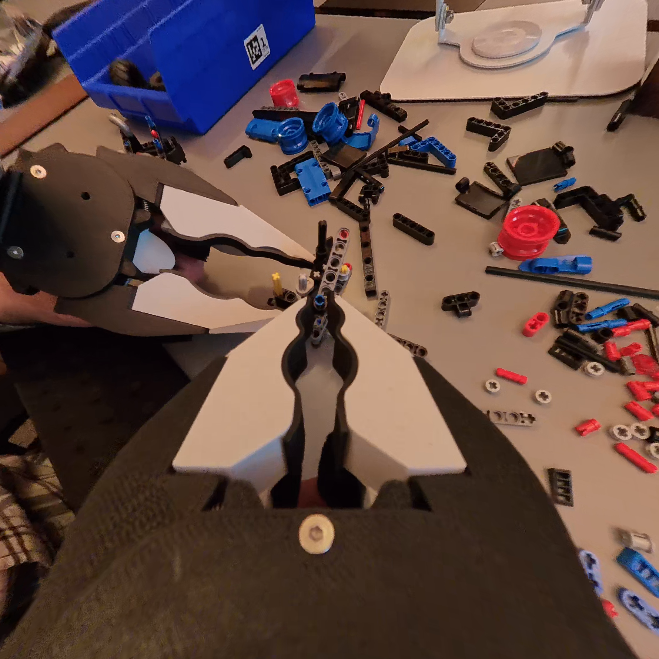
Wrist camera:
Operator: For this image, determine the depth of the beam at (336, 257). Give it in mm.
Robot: 164 millimeters
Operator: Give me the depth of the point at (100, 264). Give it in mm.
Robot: 147 millimeters
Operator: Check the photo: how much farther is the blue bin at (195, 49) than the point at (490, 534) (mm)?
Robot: 263 millimeters
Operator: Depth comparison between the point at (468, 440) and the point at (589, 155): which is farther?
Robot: The point at (589, 155)
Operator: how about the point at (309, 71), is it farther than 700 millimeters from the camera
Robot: No
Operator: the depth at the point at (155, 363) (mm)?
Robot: 217 millimeters
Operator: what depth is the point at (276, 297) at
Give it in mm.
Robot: 185 millimeters
